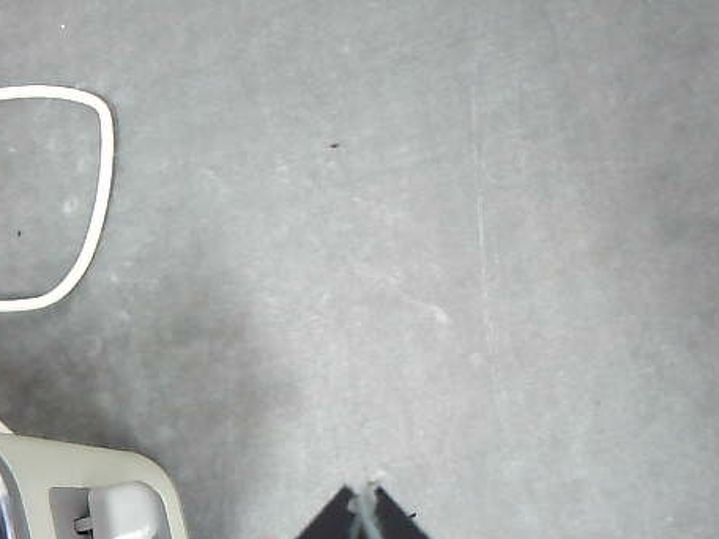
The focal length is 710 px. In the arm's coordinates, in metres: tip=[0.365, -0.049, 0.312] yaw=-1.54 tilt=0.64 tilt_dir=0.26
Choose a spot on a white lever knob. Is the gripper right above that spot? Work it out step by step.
White lever knob: pixel (122, 519)
Spot straight below the gripper: (451, 532)
Error right in the picture ≈ -0.136 m
Error up in the picture ≈ 0.001 m
Picture right, in the arm's axes = (cos(yaw), sin(yaw)) = (cos(-1.54), sin(-1.54)) = (0.031, -1.000)
Picture up, in the arm's axes = (-sin(yaw), cos(yaw)) = (1.000, 0.031)
Move = error right · picture right + error up · picture up = -0.136 · (0.031, -1.000) + 0.001 · (1.000, 0.031) = (-0.003, 0.136) m
New position = tip + move = (0.365, -0.049) + (-0.003, 0.136) = (0.362, 0.087) m
Distance to move = √((-0.003)² + 0.136²) = 0.136 m
Lined up (within 0.02 m)? 0.136 ≥ 0.02, so no
